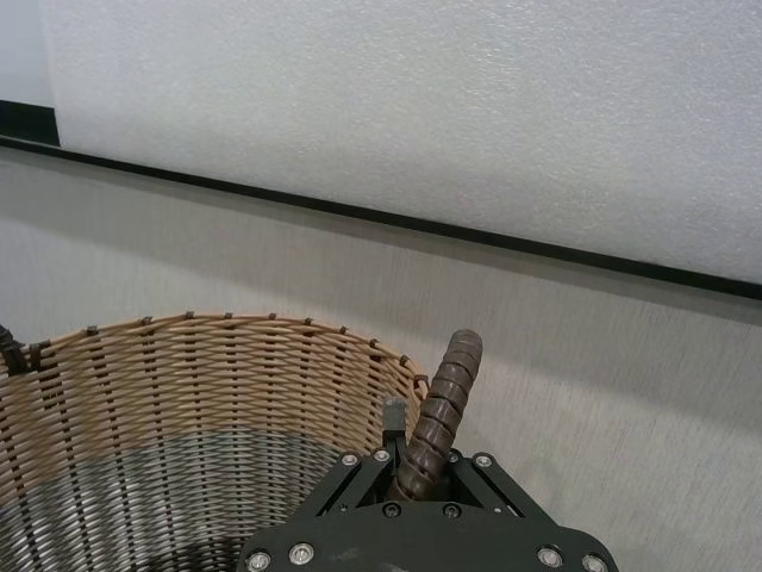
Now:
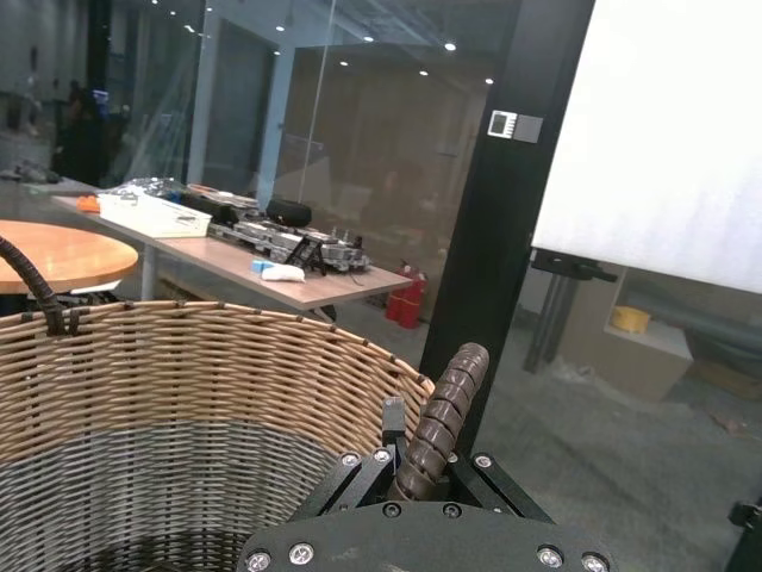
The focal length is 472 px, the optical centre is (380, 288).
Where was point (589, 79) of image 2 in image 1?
out of view
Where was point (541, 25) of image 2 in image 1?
out of view
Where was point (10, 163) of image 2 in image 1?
out of view
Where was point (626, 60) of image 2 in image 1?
out of view
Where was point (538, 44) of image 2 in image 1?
out of view
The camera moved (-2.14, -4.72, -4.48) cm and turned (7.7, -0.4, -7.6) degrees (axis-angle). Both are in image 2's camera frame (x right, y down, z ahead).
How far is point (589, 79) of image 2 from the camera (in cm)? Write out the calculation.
In image 1: out of view, so can't triangulate
Depth by eye ≈ 116.6 cm
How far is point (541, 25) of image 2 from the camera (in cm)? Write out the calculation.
In image 1: out of view, so can't triangulate
Depth by eye ≈ 156.3 cm
